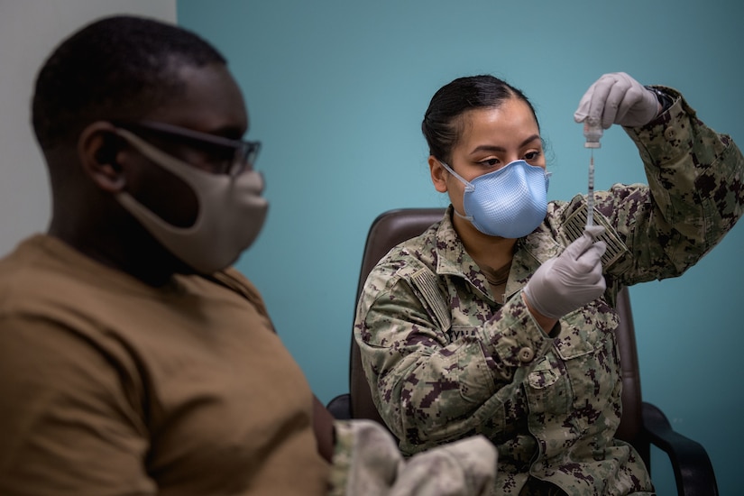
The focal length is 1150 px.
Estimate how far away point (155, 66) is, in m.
1.015
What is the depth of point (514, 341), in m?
1.390
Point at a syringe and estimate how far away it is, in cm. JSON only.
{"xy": [592, 144], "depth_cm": 140.7}
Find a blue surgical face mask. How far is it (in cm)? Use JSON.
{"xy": [506, 199], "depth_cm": 151.6}
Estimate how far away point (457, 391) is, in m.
1.410
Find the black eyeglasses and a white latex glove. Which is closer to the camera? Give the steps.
Black eyeglasses: at (204, 141), depth ≈ 102.1 cm
White latex glove: at (569, 277), depth ≈ 138.7 cm
Depths: 102.1 < 138.7
Closer to the camera: black eyeglasses
